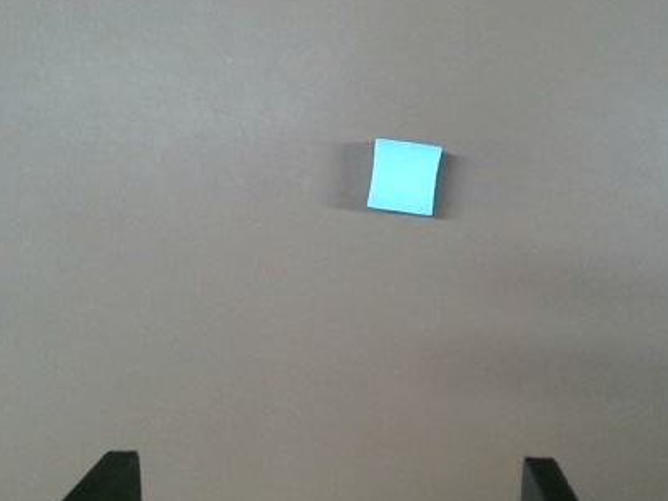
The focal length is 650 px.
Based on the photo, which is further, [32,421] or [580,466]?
[32,421]

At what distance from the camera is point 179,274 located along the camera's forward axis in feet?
2.182

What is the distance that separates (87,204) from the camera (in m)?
0.665

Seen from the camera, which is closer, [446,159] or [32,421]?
[446,159]

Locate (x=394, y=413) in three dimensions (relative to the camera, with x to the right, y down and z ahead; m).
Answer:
(0.063, 0.167, 0.661)

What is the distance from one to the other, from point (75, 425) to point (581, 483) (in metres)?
0.530

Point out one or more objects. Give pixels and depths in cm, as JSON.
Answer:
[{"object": "blue block", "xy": [404, 177], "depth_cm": 57.6}]

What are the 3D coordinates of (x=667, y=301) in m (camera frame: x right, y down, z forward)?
(0.332, 0.051, 0.625)

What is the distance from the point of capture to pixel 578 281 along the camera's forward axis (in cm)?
63.1

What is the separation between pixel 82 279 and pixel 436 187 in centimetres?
37.0

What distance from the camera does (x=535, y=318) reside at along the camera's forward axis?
25.13 inches

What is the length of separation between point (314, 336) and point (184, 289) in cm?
14.0

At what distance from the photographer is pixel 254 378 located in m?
0.670

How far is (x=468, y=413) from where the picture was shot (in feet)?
2.147

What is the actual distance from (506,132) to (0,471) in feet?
2.078

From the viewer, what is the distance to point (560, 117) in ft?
2.020

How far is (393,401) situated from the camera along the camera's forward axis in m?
0.660
